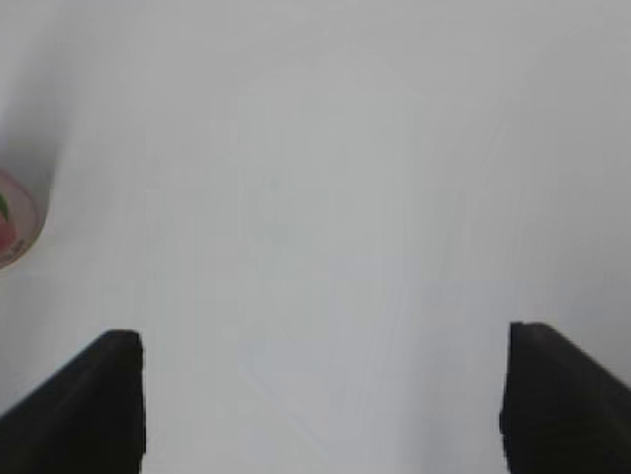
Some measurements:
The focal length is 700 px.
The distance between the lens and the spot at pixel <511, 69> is 43.0 cm.
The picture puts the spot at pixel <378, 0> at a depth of 48.2 cm.
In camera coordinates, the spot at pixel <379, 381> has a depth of 35.4 cm.
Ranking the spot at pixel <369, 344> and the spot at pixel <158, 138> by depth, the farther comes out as the spot at pixel <158, 138>.
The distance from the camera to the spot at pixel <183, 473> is 35.4 cm.
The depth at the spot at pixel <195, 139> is 45.8 cm.
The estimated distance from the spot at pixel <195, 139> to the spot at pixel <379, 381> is 20.4 cm.
